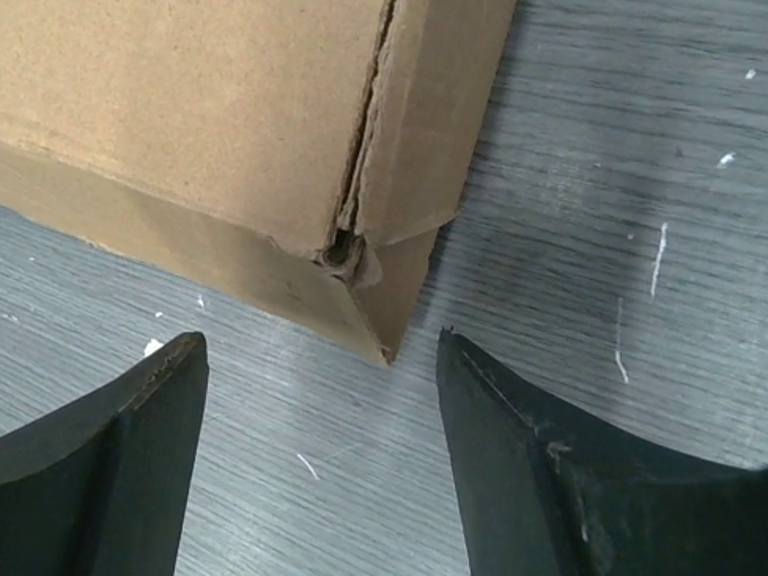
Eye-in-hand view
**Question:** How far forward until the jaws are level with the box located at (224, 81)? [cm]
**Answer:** about 1.2 centimetres

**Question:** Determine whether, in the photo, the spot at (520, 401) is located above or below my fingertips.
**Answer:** below

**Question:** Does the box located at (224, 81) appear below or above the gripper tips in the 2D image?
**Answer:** above

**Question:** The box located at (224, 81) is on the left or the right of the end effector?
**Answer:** left

